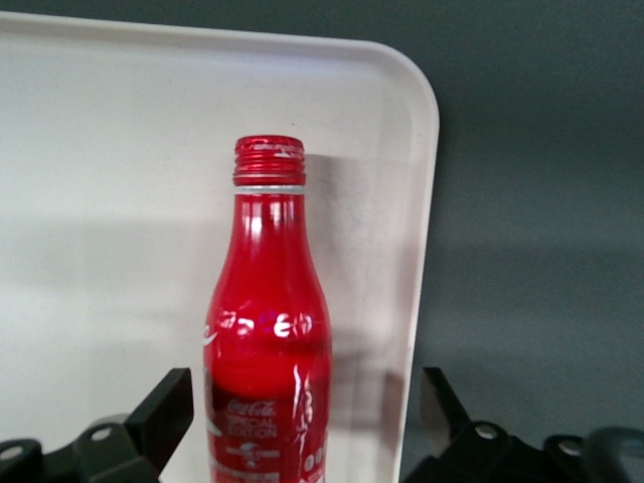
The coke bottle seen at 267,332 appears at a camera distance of 5 inches.
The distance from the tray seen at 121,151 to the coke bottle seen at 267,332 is 5 inches.
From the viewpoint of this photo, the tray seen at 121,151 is 7 inches away.
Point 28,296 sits 8 inches from the camera.
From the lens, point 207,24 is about 7 inches away.
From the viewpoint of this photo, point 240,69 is 7 inches away.
